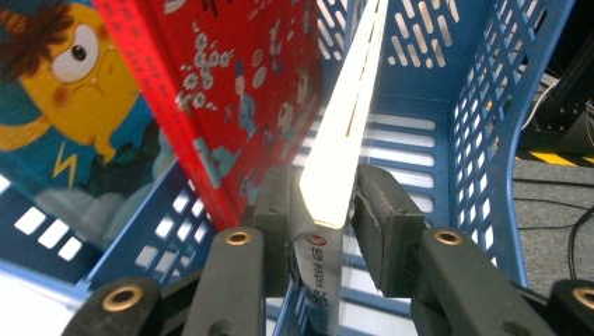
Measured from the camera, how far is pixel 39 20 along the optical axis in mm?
153

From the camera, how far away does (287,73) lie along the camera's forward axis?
0.222 metres

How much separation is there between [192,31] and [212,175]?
70 millimetres

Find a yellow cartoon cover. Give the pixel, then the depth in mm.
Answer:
(62,105), 169 mm

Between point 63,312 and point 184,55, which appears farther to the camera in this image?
point 63,312

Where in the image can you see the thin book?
(343,140)

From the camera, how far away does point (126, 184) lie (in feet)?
0.718

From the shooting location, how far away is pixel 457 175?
8.92 inches

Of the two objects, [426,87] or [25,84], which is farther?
[426,87]

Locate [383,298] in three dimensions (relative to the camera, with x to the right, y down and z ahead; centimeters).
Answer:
(5.5, 8.3, 19.2)

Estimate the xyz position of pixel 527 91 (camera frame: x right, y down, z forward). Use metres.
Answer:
(0.101, -0.034, 0.133)

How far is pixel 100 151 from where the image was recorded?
19.5 cm

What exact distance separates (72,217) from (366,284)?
0.627ft

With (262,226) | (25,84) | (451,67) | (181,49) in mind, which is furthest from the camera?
(451,67)

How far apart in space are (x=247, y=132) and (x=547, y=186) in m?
1.207

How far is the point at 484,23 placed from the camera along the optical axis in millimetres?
224

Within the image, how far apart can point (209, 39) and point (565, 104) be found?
137.4cm

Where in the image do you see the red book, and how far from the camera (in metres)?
[240,91], 0.167 metres

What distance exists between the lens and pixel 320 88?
31.1 cm

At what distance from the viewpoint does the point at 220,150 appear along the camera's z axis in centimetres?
16.1
